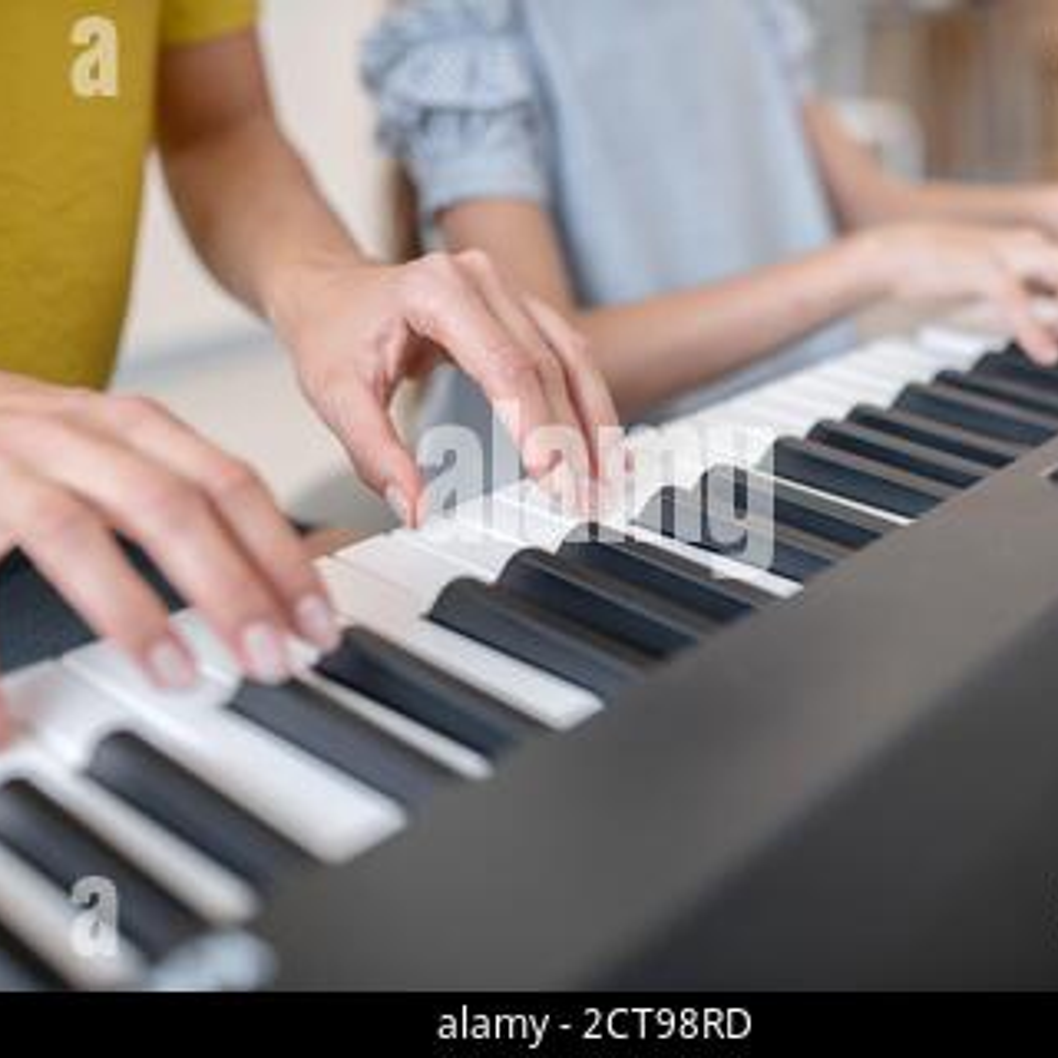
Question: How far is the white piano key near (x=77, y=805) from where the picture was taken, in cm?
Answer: About 71.6 centimeters.

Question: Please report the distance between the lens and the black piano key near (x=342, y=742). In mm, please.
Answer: About 731 millimeters.

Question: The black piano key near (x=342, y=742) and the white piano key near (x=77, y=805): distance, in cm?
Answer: About 8.7 centimeters.

